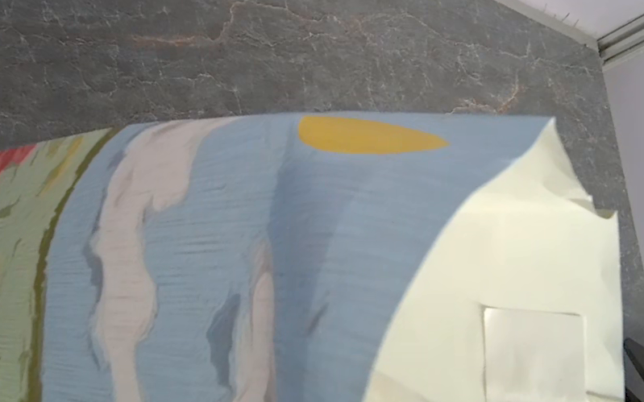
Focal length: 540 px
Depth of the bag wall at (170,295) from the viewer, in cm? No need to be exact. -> ~11 centimetres.
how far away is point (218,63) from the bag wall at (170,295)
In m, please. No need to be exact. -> ~0.35 metres.
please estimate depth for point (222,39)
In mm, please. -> ~451 millimetres.
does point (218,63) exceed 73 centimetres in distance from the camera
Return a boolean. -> False
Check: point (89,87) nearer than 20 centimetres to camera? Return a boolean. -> False
